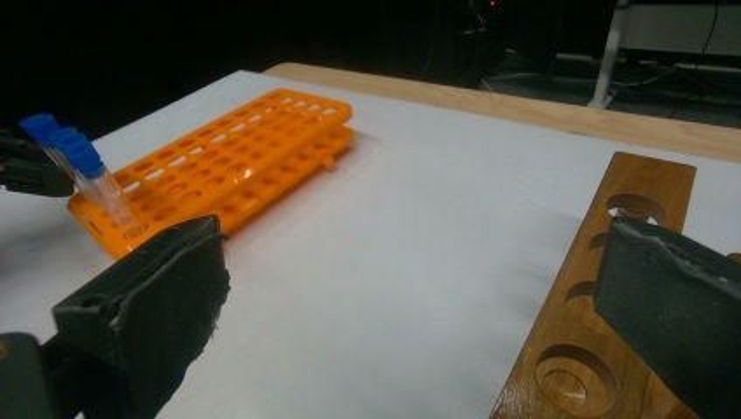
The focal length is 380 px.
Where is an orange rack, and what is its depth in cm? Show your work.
Location: (222, 170)
Opposite edges: (100, 242), (350, 109)
Size in the image = √((350 - 100)² + (242 - 109)²) = 283 px
Real size ≈ 23.6 cm
Depth = focal length × real size / size in the image = 380 × 23.6 / 283 = 31.7 cm
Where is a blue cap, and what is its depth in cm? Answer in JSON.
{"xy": [39, 124], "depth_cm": 25.6}
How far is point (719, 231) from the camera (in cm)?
25.1
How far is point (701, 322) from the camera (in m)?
0.061
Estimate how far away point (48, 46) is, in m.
0.844
